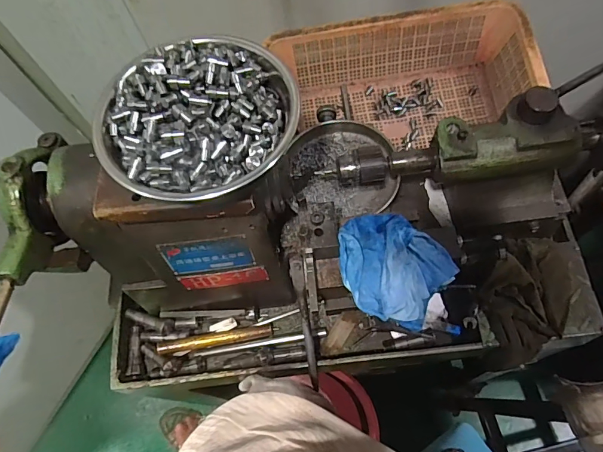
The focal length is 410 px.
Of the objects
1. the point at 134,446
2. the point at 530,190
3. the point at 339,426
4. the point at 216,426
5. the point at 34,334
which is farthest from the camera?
the point at 134,446

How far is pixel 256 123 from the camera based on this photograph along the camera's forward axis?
37.5 centimetres

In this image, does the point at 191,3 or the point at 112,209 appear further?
the point at 191,3

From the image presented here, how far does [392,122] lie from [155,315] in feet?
1.642

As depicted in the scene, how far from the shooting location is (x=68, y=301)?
1120mm

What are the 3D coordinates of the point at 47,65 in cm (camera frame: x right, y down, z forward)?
(-46.3, -28.9, 83.4)

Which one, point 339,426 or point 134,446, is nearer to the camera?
point 339,426

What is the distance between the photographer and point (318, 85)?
0.759 meters

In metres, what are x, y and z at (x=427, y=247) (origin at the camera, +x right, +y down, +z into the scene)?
(0.129, 0.023, 0.415)

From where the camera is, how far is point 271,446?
36.7cm

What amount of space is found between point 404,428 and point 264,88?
3.606 feet

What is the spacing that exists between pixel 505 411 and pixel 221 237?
87.1 centimetres

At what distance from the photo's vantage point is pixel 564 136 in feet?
1.392

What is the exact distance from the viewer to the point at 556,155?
437mm

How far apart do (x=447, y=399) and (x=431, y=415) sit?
6.8 centimetres

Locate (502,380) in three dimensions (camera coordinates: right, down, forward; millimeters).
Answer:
(584, 448, 1123)

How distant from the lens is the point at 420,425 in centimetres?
114.5

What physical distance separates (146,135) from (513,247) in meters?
0.476

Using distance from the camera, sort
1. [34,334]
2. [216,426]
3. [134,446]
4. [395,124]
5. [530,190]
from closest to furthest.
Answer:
[216,426]
[530,190]
[395,124]
[34,334]
[134,446]

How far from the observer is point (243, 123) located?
14.52 inches

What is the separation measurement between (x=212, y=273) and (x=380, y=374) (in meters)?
0.837

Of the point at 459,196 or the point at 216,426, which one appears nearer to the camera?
the point at 216,426

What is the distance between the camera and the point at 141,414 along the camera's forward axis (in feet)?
4.068
